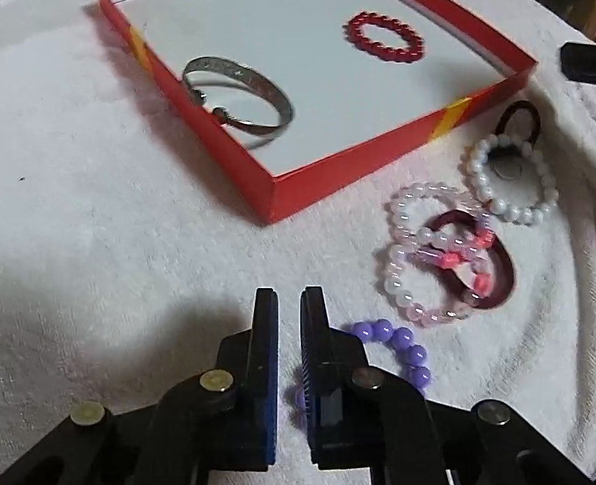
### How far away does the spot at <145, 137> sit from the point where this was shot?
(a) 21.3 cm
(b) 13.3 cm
(a) 21.3 cm

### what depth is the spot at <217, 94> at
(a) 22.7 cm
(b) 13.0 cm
(a) 22.7 cm

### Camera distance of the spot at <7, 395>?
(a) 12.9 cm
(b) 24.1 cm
(a) 12.9 cm

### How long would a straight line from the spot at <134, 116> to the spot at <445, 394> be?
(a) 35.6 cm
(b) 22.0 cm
(b) 22.0 cm

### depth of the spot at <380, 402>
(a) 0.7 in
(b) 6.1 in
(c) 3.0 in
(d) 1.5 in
(c) 3.0 in

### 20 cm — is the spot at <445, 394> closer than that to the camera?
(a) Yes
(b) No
(a) Yes

